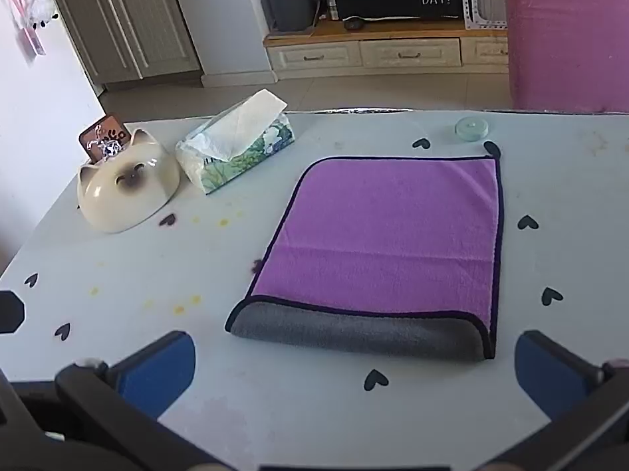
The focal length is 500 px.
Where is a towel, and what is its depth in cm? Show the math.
Pixel: (389, 244)
Opposite edges: (271, 240), (501, 254)
Size in the image = sqrt((501 - 271)^2 + (254 - 240)^2) = 230 px
Physical size ≈ 29.5 cm
Depth = focal length * physical size / size in the image = 500 * 29.5 / 230 = 64.1 cm
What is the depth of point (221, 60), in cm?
254.4
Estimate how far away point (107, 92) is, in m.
2.983
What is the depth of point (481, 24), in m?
2.087
